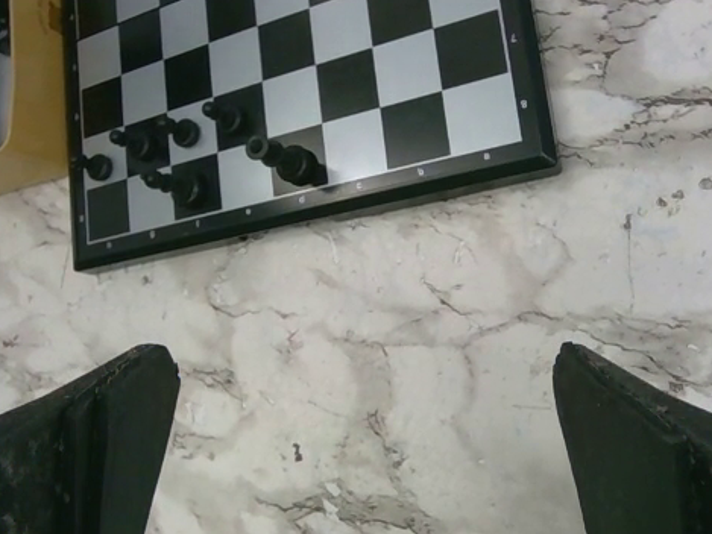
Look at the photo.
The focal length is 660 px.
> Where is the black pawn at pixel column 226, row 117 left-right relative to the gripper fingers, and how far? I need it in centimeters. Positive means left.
+7.8
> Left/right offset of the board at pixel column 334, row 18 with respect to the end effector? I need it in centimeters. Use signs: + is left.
+2.0
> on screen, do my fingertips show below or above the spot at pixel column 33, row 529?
above
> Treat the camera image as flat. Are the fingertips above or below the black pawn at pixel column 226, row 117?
below
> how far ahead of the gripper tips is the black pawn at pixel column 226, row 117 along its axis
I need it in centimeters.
20.6
